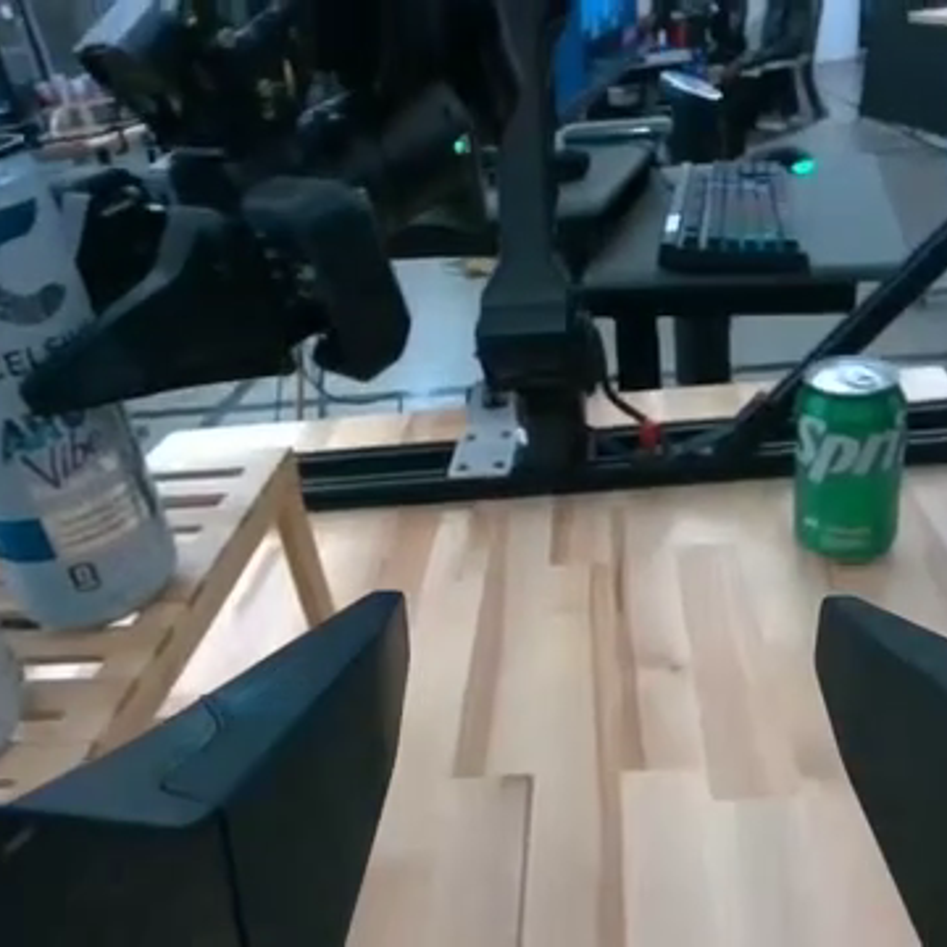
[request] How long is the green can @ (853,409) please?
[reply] 13.0 centimetres.
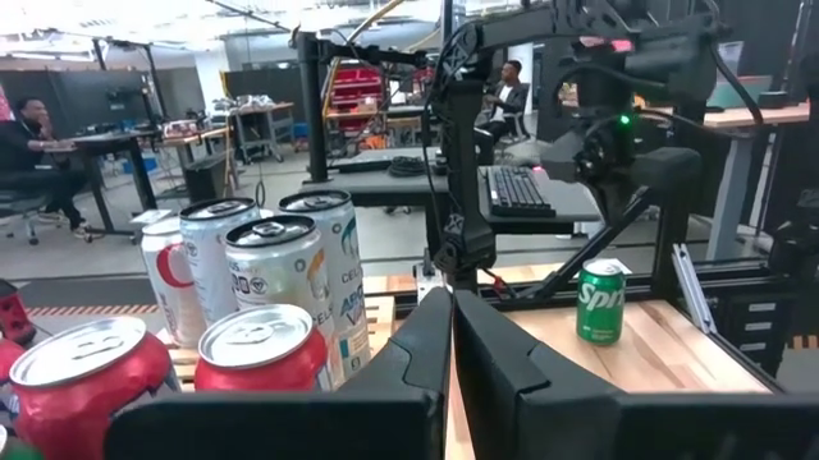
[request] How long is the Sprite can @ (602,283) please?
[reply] 12.8 centimetres.
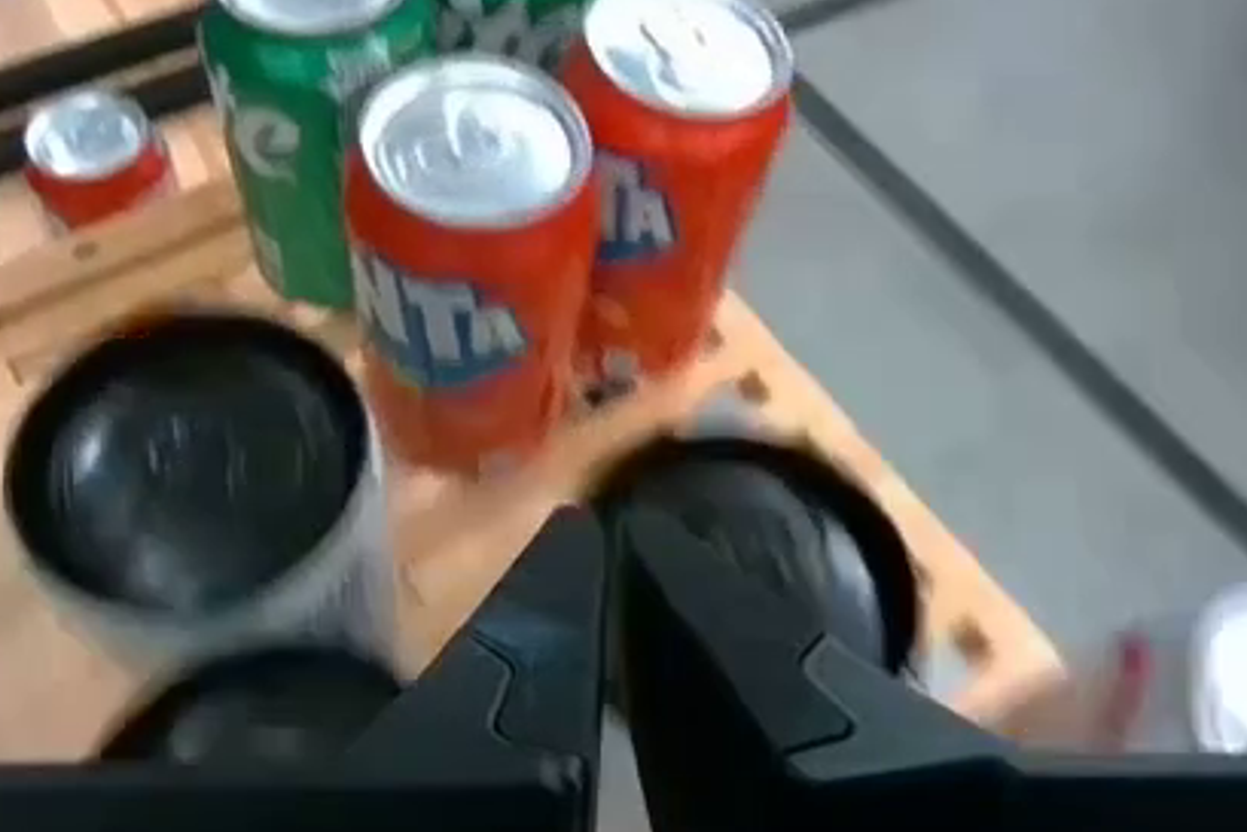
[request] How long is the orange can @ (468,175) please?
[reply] 12.0 centimetres.
